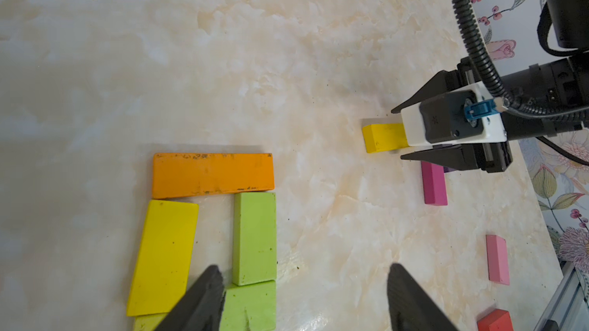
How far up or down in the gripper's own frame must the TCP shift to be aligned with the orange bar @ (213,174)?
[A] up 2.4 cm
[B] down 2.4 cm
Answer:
B
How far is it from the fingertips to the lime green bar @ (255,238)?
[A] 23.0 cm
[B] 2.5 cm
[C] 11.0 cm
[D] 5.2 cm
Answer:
C
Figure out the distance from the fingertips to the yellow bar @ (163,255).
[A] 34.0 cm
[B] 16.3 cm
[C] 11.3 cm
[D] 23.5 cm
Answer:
C
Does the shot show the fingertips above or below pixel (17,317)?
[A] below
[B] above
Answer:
B
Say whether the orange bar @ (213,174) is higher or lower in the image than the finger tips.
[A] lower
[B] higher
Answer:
B
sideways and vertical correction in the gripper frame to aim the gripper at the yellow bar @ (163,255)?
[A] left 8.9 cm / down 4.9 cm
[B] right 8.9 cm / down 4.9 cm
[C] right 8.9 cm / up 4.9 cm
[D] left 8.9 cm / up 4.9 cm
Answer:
A
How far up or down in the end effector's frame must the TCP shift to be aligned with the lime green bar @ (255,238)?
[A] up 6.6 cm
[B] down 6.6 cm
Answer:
B
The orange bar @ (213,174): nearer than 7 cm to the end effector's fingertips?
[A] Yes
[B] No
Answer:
B
